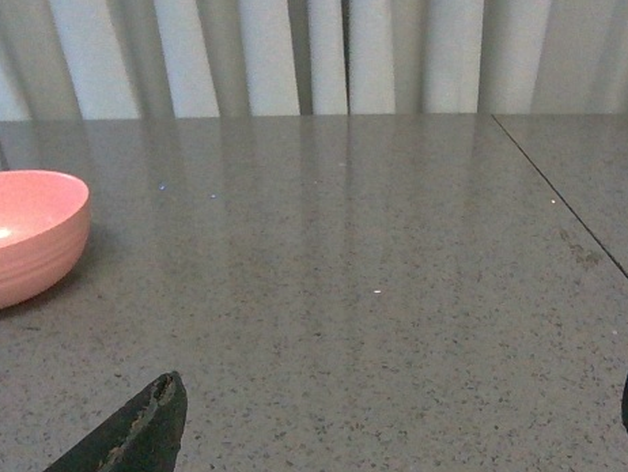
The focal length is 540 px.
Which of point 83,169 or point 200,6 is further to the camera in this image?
point 200,6

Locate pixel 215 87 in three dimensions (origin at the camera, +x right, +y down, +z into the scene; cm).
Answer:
(-12.7, -19.3, 72.3)

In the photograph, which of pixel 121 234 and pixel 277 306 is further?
pixel 121 234

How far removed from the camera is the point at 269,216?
1.460ft

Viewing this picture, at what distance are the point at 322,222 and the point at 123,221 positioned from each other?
0.163 metres

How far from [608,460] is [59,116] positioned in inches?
29.66

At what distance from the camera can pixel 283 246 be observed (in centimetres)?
39.7

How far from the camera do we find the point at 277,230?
16.68 inches

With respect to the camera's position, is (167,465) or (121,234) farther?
(121,234)

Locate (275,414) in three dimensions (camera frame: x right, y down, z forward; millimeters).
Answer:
(-18, 83, 249)

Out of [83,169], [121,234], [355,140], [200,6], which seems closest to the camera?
[121,234]

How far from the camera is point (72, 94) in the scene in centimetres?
74.0

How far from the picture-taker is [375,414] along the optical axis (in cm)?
24.6

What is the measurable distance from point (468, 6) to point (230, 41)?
0.295m

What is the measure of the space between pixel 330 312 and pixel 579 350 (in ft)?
0.458

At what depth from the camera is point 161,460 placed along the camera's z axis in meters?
0.089

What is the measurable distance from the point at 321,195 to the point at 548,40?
404 mm

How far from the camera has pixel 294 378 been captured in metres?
0.270

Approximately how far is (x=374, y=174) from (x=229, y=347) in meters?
0.278

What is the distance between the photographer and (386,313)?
317 mm

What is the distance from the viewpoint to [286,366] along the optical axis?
278mm

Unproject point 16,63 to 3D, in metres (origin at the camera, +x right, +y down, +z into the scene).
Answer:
(-0.380, -0.221, 0.723)

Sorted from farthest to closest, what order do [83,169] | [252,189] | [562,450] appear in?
[83,169], [252,189], [562,450]
